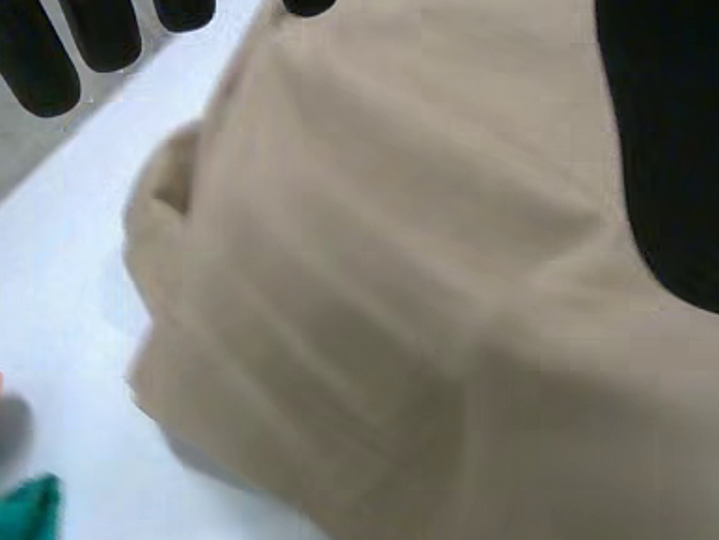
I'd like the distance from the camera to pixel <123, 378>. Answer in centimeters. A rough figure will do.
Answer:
34
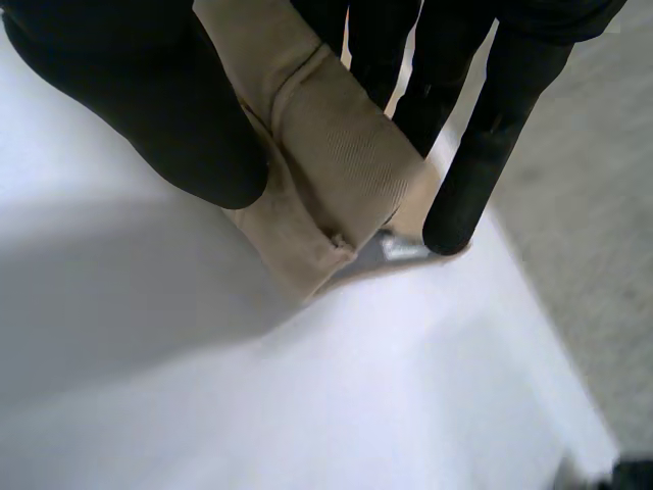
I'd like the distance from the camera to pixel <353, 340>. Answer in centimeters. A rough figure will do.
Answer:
24
